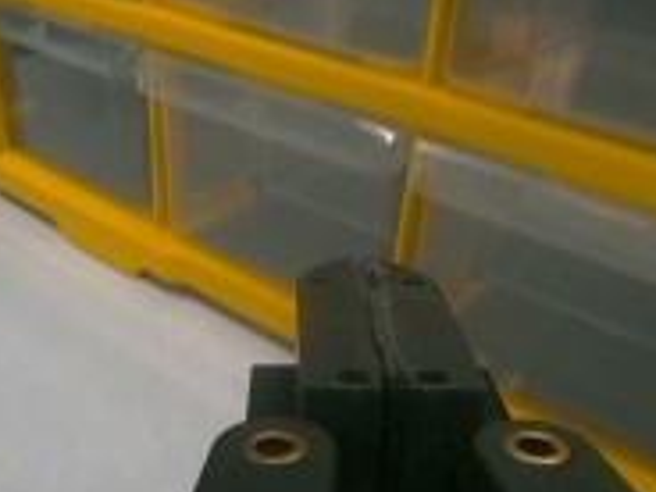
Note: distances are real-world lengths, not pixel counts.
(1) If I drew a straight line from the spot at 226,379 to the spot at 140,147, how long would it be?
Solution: I get 0.105 m.
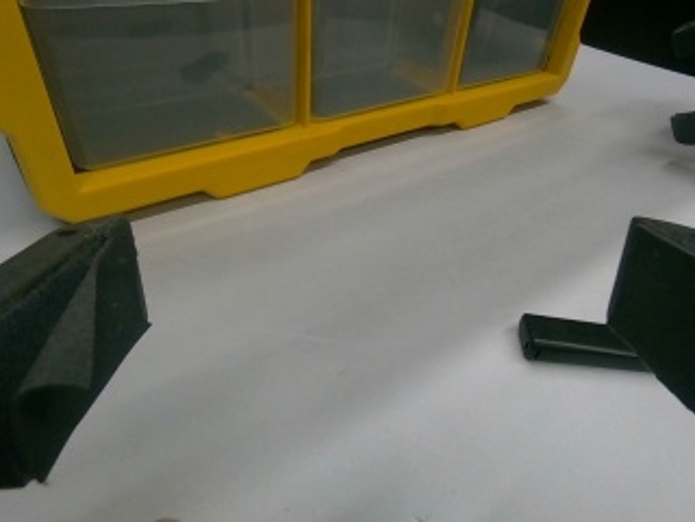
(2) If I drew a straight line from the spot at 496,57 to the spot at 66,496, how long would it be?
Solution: I get 0.349 m.
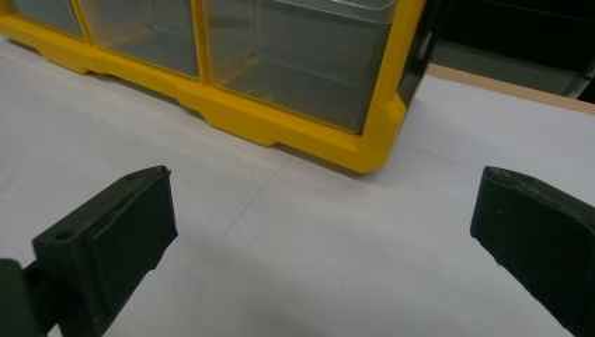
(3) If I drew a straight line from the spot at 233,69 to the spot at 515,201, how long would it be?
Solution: I get 0.169 m.
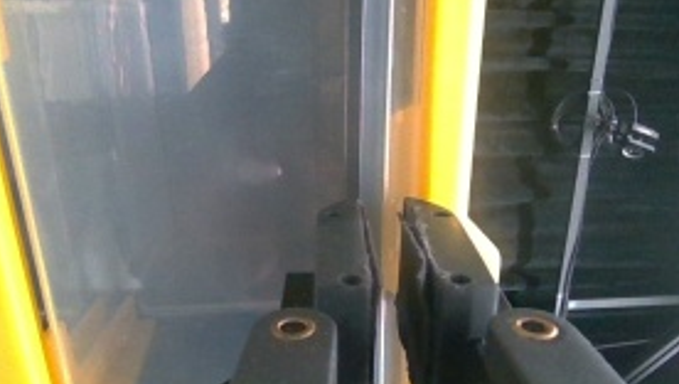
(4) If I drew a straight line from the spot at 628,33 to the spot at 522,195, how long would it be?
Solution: I get 0.706 m.
